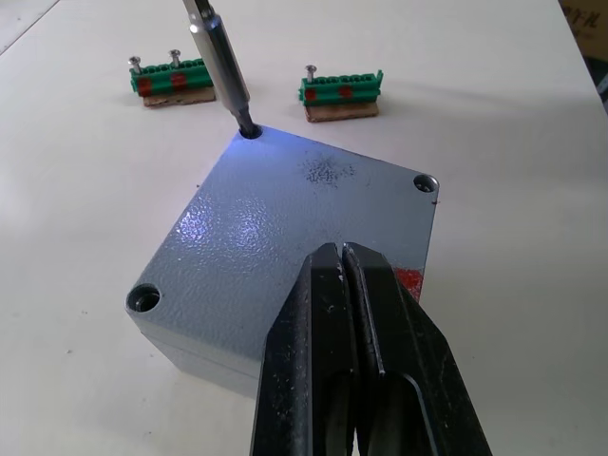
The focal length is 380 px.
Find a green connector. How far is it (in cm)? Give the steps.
Position in the image: (357, 87)
Opposite edges: (300, 94), (379, 86)
Size in pixels = √((379 − 300)² + (94 − 86)²) = 79 px
Real size ≈ 4.6 cm
Depth = focal length × real size ÷ size in pixels = 380 × 4.6 ÷ 79 = 22.1 cm
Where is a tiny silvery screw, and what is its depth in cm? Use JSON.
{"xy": [174, 52], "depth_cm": 20.8}
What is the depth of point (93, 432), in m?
0.13
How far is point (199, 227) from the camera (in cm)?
10.9
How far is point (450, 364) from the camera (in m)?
0.06
